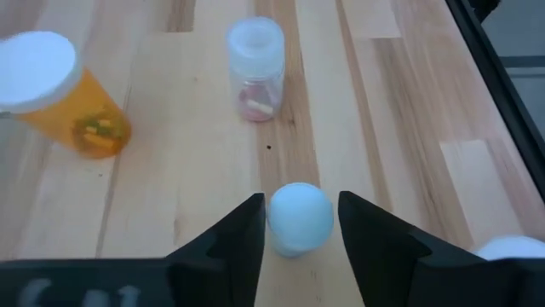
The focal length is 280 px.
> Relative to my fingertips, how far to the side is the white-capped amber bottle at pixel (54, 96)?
left 11.3cm
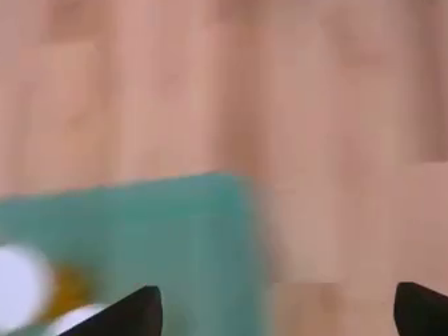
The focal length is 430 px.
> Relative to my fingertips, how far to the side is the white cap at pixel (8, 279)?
left 13.2cm
